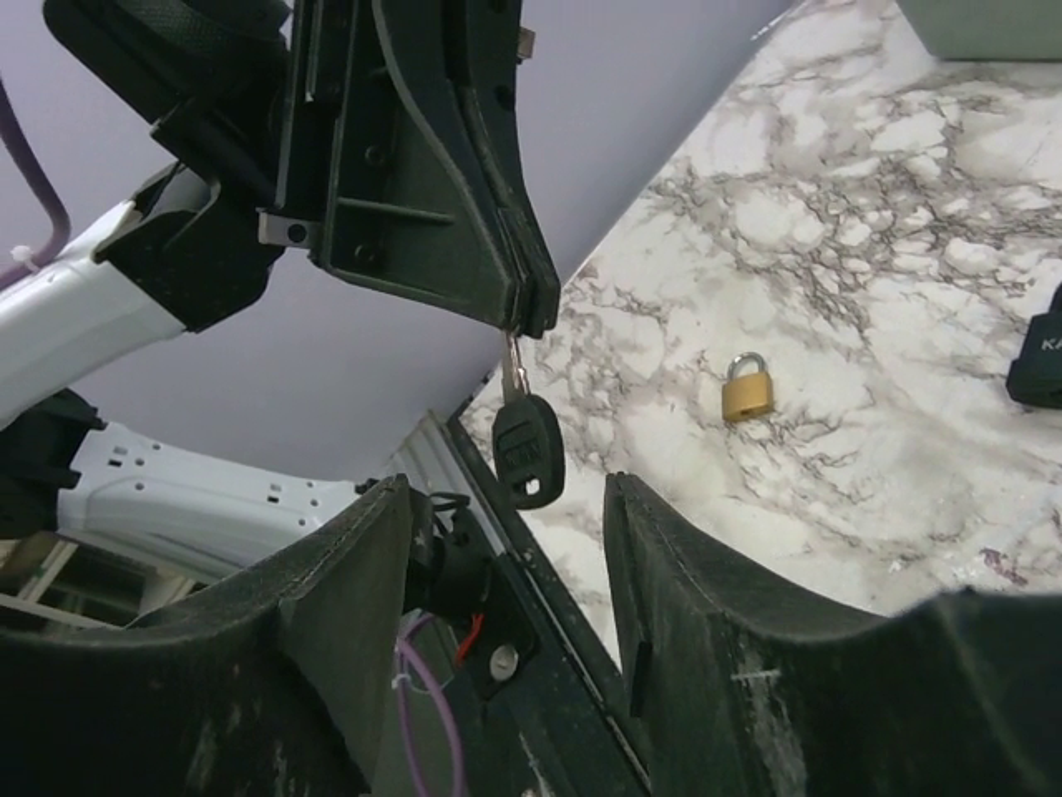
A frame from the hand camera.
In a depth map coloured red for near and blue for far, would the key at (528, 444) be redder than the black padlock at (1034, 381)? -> Yes.
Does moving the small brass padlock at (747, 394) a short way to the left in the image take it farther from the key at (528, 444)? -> No.
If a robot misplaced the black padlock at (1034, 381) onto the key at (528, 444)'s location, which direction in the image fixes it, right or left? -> Right.
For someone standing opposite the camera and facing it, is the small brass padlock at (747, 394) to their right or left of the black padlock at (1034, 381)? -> Right.
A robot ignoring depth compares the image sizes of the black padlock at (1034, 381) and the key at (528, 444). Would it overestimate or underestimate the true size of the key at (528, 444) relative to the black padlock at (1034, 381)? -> Overestimate.
